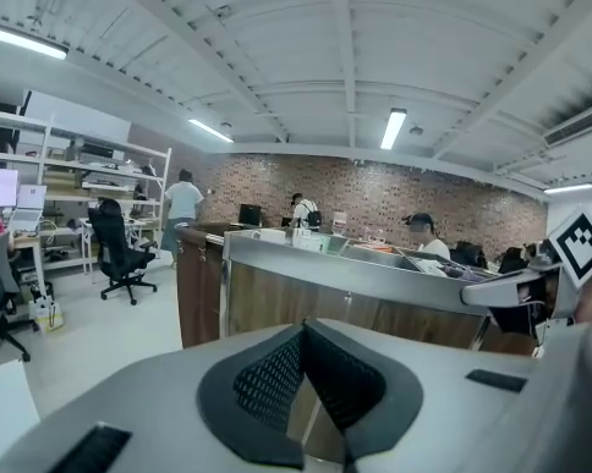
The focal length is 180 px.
Q: Taking depth into account, what's the distance between the cart at (324,276) and the point at (373,124) (feet)? Round it. Answer in JSON.
A: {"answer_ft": 11}
Q: Tell me how far into the scene the point at (275,150) sits, measured from the camera. (in feet) Round it. Answer in JSON.
A: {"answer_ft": 13}
Q: Give me the difference in range between the point at (201,230) and the cart at (324,276), the first being farther. (in feet) Round it. Answer in JSON.
A: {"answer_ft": 1}
Q: I'm wondering how far the point at (355,76) is from the point at (242,130). (in feet) Round it. Answer in JSON.
A: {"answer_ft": 9}
Q: Guess how far the point at (215,108) is from the lens. (in feet) Round it. Answer in JSON.
A: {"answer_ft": 9}
